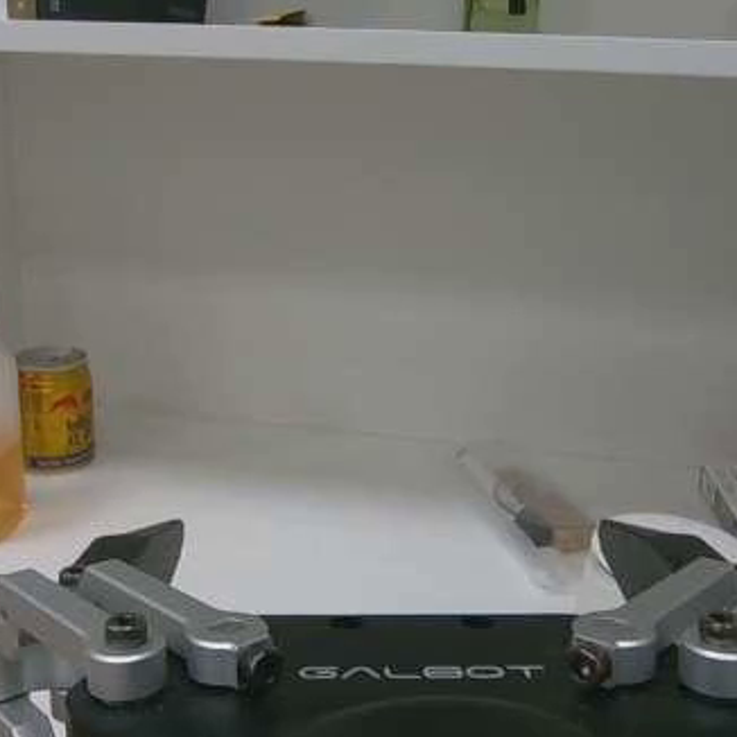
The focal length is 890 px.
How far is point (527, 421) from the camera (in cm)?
79.0
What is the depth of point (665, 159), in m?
0.707
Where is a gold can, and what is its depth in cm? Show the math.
Position in the image: (55, 378)
Endpoints: (53, 348), (61, 465)
Apparent size = √((61 - 53)² + (465 - 348)²) = 117 px
Real size ≈ 9.5 cm
Distance from the camera = focal length · real size / apparent size = 890 · 9.5 / 117 = 72.3 cm
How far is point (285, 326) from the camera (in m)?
0.805
